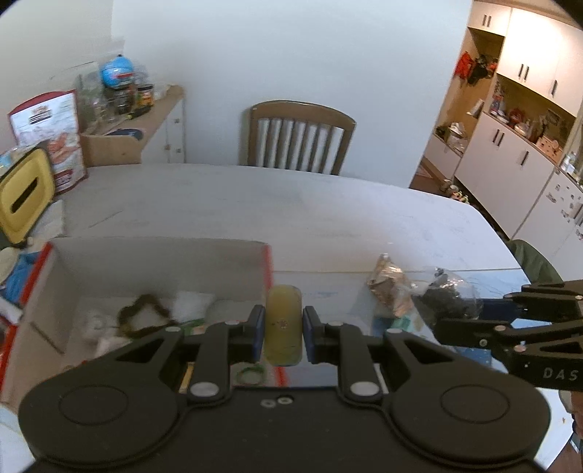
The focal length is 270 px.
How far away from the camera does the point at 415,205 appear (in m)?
0.63

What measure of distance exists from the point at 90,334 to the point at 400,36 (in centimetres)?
144.8

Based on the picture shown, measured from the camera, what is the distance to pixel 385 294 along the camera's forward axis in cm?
38.4

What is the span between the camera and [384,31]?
2.826 feet

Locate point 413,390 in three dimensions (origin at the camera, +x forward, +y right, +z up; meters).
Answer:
(0.054, 0.031, -0.035)

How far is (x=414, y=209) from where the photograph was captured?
0.61 m

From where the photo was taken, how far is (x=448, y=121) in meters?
2.52

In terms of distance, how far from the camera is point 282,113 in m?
1.01

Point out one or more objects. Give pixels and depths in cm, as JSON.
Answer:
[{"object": "open cardboard box", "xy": [160, 262], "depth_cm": 29.2}, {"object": "white table", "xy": [292, 204], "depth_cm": 53.7}, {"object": "yellow tube", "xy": [283, 324], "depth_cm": 14.3}, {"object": "wooden chair", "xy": [301, 136], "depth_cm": 115.9}]

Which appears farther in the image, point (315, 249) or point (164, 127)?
point (164, 127)

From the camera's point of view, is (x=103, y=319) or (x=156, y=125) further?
(x=156, y=125)

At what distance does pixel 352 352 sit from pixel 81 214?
0.56m

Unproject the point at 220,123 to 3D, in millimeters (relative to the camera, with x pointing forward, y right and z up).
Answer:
(1118, -303, 564)

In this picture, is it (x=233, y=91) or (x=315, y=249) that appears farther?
(x=233, y=91)

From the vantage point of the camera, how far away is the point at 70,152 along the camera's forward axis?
41.8 cm

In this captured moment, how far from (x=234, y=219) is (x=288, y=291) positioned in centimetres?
34.0

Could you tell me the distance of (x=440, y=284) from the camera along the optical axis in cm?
16.3

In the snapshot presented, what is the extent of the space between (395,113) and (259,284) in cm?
124.9
